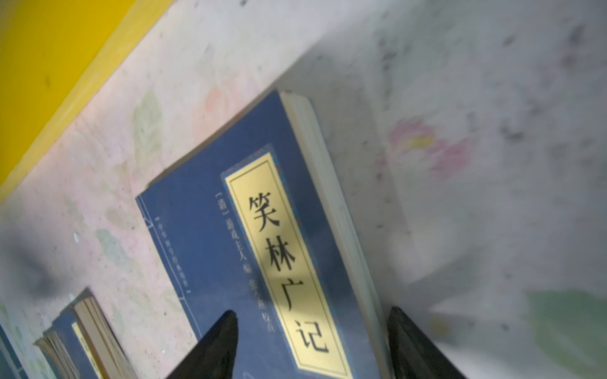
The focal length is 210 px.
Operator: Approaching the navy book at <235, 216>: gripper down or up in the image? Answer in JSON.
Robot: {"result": "up"}
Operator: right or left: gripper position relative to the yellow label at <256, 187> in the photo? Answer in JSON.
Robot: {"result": "right"}
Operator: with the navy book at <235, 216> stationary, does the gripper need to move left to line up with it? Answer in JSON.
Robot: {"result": true}
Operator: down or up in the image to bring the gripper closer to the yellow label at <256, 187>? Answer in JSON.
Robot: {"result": "up"}
